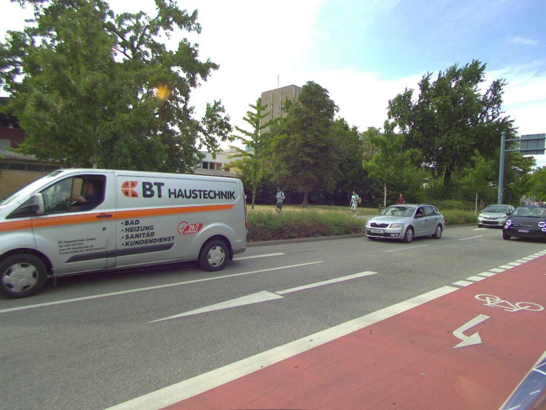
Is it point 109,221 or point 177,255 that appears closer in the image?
point 109,221

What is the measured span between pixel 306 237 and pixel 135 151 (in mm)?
9359

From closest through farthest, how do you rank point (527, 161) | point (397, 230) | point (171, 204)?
1. point (171, 204)
2. point (397, 230)
3. point (527, 161)

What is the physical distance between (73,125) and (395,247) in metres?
9.83

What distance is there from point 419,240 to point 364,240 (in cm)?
228

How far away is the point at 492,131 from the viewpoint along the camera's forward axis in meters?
39.9

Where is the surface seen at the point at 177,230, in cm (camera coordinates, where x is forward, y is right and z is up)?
(650, -183, -47)

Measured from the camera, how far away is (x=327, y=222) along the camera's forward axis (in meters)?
13.7

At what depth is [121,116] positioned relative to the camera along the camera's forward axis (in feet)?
30.0

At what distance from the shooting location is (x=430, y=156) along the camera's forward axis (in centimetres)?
4550

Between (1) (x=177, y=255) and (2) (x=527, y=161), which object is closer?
(1) (x=177, y=255)

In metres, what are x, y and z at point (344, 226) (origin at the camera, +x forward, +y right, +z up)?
(14.24, 3.01, -0.84)

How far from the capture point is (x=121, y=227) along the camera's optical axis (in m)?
5.83

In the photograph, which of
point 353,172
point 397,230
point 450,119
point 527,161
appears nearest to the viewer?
point 397,230

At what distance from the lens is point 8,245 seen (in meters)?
4.84

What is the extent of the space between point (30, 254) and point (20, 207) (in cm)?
69

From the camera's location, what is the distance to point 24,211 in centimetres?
503

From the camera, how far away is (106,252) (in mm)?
5707

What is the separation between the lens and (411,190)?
1475 inches

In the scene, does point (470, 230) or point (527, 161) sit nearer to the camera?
point (470, 230)

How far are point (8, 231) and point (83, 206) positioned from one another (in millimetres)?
1417

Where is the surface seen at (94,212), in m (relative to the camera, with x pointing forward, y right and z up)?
(5.56, -2.93, -0.11)

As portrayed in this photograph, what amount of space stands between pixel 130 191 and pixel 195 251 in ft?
5.58
